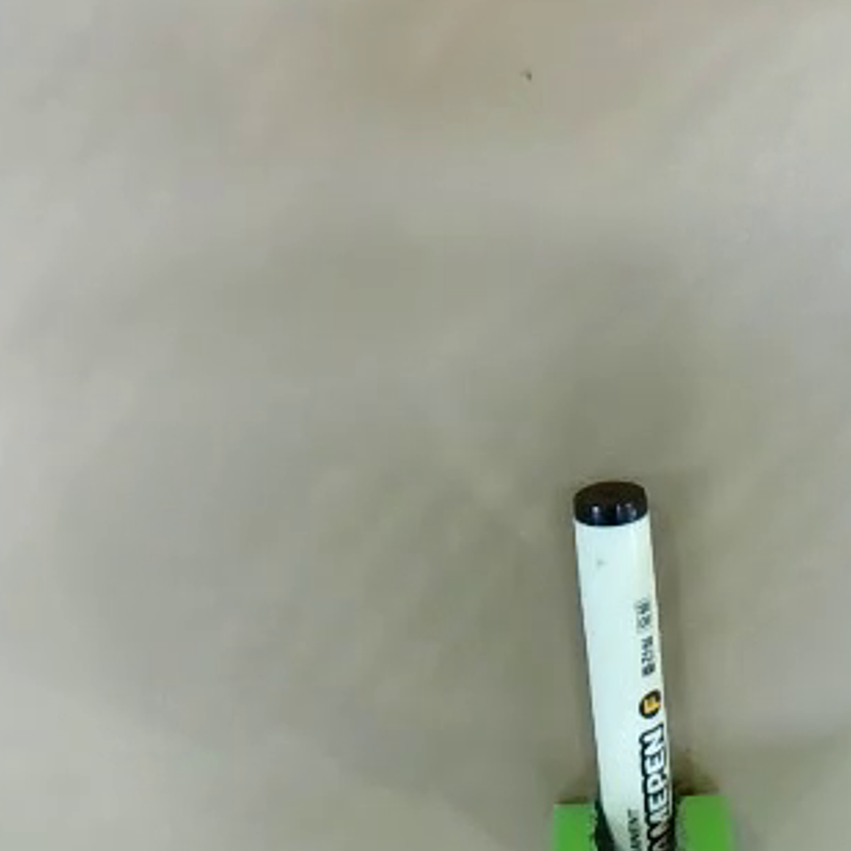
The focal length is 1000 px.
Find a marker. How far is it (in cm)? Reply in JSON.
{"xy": [615, 554], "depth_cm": 13.1}
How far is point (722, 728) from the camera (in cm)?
15.1
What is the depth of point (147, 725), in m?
0.151
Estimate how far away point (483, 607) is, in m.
0.142
